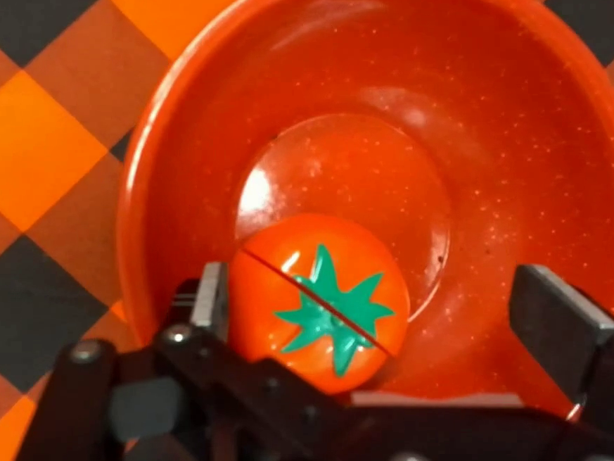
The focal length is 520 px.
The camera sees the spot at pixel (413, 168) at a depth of 20.9 centimeters.
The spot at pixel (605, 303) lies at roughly 17.8 centimeters from the camera.
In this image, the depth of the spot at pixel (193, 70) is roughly 14.7 centimeters.
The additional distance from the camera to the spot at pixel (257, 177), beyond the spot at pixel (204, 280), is 5.1 centimeters.
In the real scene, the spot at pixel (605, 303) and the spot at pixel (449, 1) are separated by 11.2 centimeters, point to point.
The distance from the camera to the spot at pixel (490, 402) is 10.2 centimeters.
